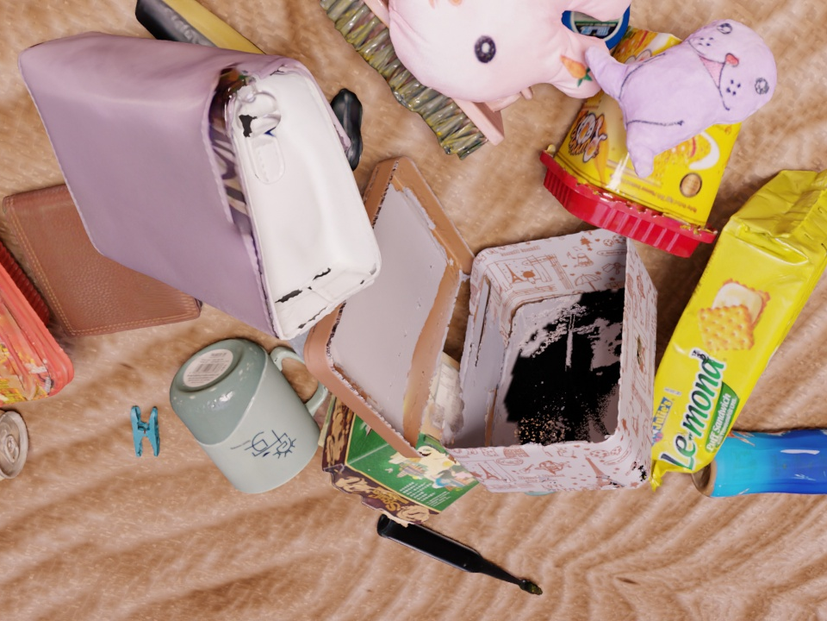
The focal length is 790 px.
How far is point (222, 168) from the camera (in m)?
0.413
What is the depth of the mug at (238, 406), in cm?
64.6
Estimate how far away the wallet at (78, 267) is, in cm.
57.7
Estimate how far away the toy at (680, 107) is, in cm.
46.4
